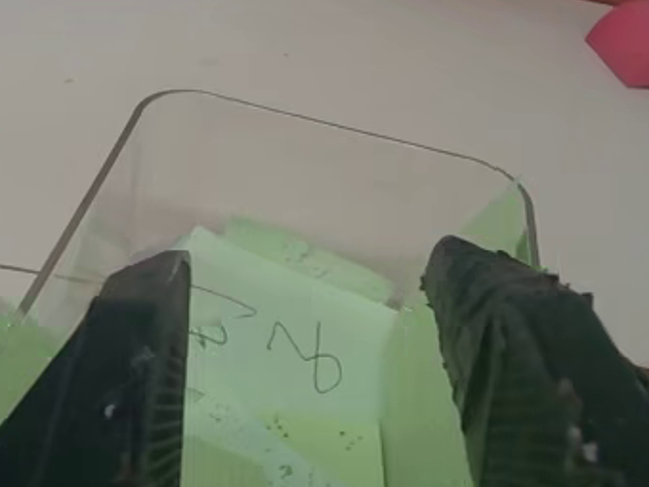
the green note at [281, 348]–the point at [357, 317] distance ... 2.5 centimeters
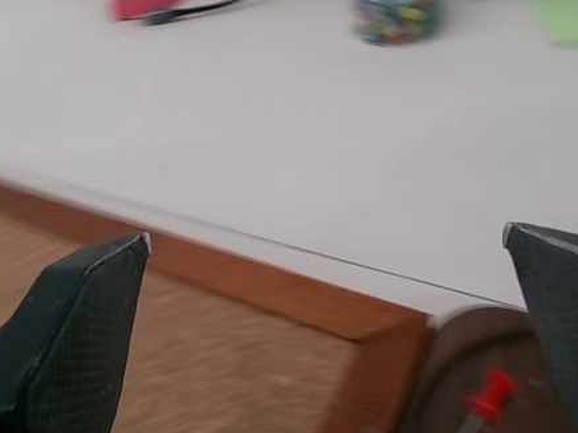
the point at [146, 383]–the point at [382, 419] distance ... 7.6 centimeters
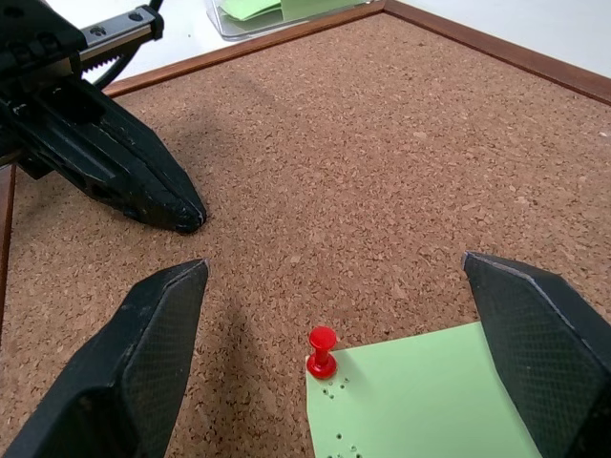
the light green note at [430, 390]–the red pushpin at [323, 351] distance ... 2.9 centimeters
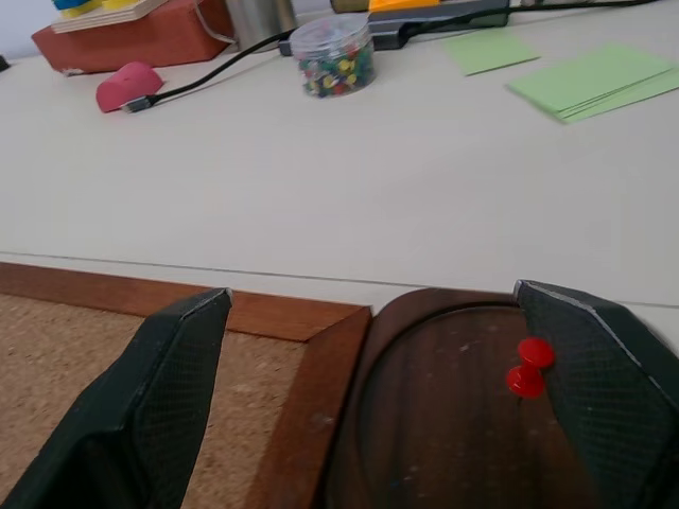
the tray at [447, 424]–the point at [179, 308] distance ... 8.7 centimeters
